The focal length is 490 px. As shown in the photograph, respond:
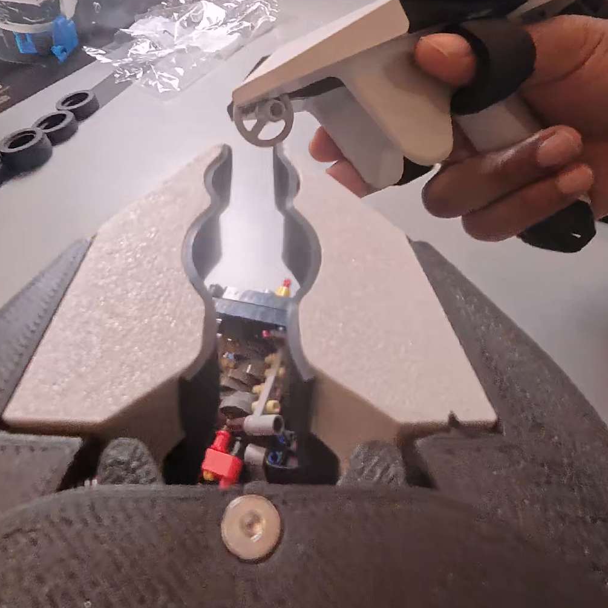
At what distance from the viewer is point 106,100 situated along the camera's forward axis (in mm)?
479

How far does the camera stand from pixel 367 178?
198mm

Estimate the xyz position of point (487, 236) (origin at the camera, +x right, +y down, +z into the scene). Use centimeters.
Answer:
(7.8, -3.2, 21.6)

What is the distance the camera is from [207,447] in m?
0.243

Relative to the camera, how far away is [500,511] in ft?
0.212

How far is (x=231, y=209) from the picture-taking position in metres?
0.346

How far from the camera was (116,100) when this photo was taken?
0.476m

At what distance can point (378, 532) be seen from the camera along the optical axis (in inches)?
2.26

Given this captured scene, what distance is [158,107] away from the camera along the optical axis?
45.4 cm

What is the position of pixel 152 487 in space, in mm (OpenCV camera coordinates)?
(-17, 19, 59)

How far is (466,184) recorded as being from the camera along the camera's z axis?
7.89 inches
